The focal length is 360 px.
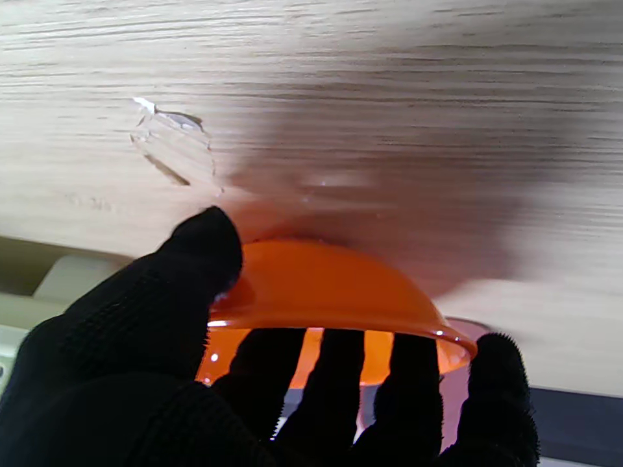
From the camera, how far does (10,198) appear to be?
0.161 m

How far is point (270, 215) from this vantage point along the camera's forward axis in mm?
141

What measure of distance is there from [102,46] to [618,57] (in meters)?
0.106

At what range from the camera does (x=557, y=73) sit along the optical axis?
0.073 meters

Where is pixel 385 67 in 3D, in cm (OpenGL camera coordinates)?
(1.6, 3.5, -7.7)

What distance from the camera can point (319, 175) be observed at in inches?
4.51

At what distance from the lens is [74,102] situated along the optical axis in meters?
0.098

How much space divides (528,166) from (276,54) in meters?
0.073

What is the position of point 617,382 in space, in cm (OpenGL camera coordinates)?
(31.0, -15.1, -36.0)

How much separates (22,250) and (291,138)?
231 millimetres

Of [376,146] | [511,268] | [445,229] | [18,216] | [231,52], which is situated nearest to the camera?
[231,52]

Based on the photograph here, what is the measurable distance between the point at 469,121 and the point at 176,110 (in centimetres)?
7.5

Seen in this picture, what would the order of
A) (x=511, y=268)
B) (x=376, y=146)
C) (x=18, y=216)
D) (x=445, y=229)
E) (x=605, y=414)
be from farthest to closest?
(x=605, y=414) → (x=18, y=216) → (x=511, y=268) → (x=445, y=229) → (x=376, y=146)

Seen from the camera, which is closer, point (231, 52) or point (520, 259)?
point (231, 52)

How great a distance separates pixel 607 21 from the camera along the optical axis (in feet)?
0.204

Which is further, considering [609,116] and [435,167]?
[435,167]

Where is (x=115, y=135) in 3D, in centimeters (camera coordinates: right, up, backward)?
(-6.1, 3.0, -10.9)

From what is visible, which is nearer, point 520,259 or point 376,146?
point 376,146

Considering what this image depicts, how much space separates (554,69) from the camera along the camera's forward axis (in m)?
0.072

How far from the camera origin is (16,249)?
9.05 inches

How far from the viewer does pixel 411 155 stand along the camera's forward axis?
3.94 inches

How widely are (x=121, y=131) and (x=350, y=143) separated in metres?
0.069

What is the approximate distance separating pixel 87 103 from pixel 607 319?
0.264 m
